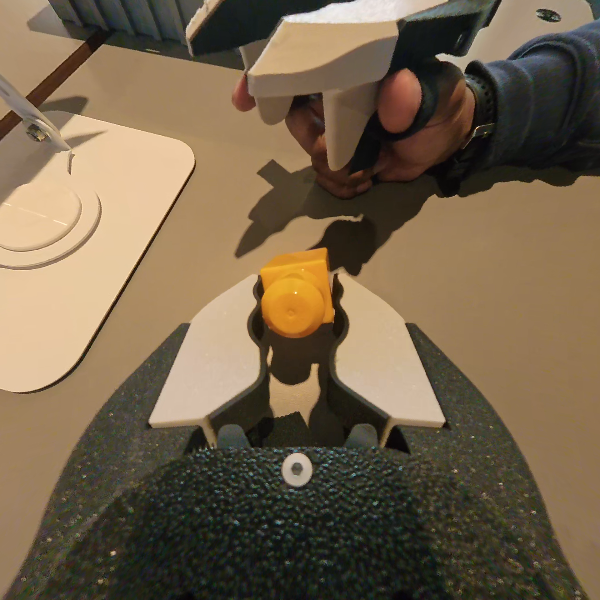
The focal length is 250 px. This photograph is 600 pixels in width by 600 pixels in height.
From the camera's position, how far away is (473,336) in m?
0.18

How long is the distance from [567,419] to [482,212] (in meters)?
0.17

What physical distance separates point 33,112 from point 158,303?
0.18 m

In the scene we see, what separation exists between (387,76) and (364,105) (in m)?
0.01

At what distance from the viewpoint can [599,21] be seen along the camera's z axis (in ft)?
0.65

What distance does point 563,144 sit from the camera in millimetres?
214

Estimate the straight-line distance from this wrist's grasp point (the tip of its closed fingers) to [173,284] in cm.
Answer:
10.1

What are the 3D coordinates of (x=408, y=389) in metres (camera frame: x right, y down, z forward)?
(0.030, 0.024, 0.069)

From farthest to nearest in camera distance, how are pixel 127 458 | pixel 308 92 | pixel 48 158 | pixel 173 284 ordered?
1. pixel 48 158
2. pixel 173 284
3. pixel 308 92
4. pixel 127 458

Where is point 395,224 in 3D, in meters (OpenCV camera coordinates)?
(0.081, -0.064, 0.213)

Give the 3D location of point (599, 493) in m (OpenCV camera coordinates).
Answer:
(0.177, 0.114, 0.149)

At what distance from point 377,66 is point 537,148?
21.4 centimetres

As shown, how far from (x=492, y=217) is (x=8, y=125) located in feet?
1.47

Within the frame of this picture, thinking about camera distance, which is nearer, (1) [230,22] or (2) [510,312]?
(1) [230,22]

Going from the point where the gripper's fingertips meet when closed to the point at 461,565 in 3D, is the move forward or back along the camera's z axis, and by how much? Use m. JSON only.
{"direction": "back", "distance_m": 0.104}

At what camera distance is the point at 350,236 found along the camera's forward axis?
20.7cm

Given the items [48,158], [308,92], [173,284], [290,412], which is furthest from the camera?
[48,158]

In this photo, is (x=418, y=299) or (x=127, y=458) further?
(x=418, y=299)

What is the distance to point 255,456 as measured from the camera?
51mm

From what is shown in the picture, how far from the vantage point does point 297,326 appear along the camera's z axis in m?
0.10

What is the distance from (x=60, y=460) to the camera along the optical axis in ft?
0.47

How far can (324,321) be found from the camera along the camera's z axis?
0.12 m

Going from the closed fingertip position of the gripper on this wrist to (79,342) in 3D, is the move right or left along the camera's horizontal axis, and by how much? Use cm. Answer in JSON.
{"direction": "left", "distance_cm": 14.3}

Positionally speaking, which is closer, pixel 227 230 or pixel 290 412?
pixel 290 412

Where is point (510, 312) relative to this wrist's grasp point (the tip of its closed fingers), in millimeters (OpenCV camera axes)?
(158, 21, 45)

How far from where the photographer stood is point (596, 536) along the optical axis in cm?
14.1

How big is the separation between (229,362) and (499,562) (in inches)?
2.68
